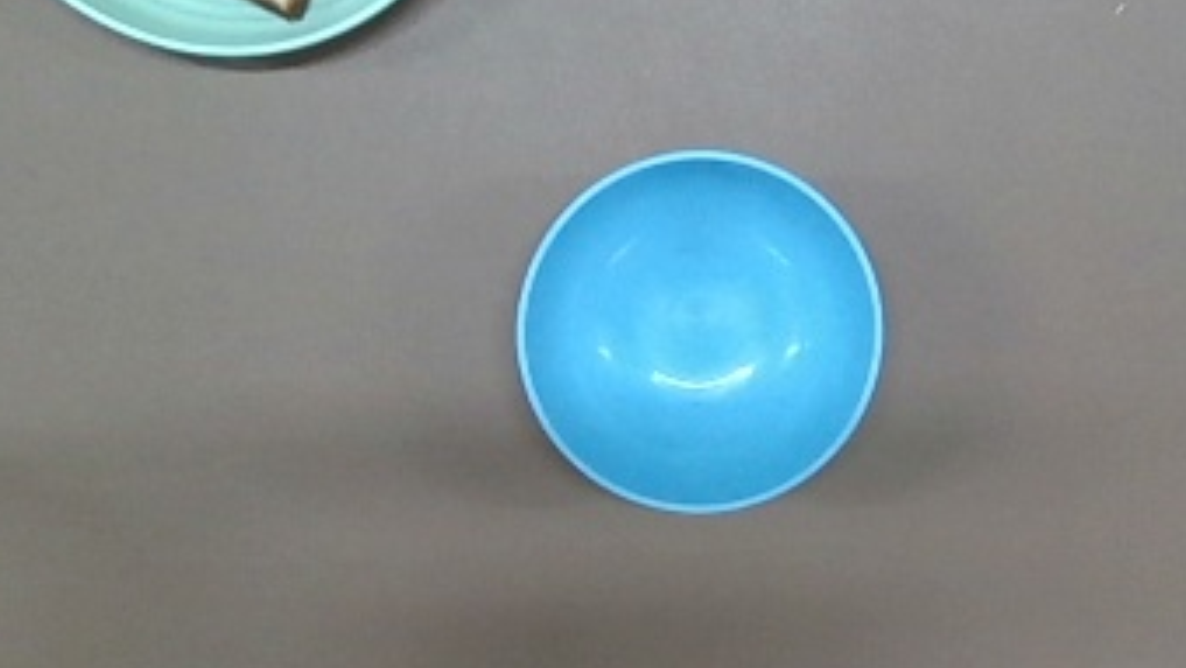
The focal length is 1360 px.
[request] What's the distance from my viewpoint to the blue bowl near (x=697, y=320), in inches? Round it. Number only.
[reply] 21
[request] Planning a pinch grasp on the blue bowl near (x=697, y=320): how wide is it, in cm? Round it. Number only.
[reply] 14
